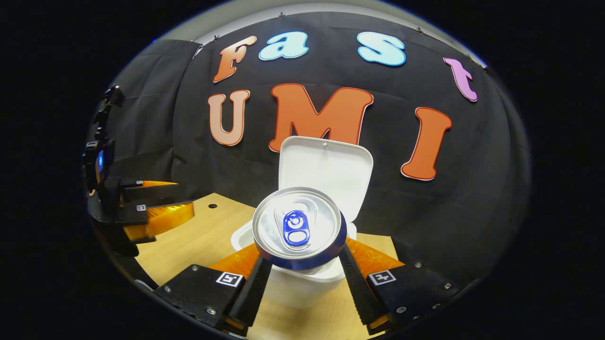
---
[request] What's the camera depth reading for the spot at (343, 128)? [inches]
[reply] ~16.6 in
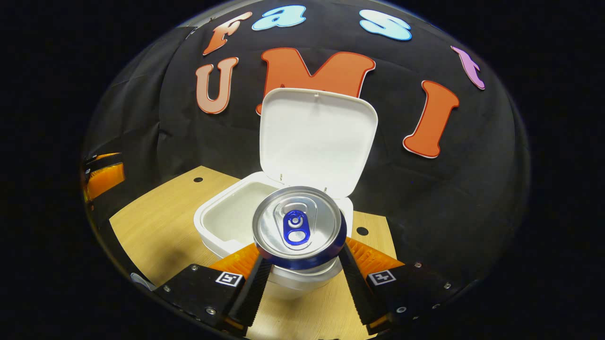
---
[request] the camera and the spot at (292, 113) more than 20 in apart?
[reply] no
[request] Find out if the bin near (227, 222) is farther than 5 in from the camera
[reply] yes
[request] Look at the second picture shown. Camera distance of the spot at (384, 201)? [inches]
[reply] ~19.6 in
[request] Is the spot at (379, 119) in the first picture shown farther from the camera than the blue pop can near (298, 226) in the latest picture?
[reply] yes
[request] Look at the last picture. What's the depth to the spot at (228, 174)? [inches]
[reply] ~27.4 in
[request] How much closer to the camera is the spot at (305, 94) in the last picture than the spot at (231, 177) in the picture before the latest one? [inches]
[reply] 19.8 in
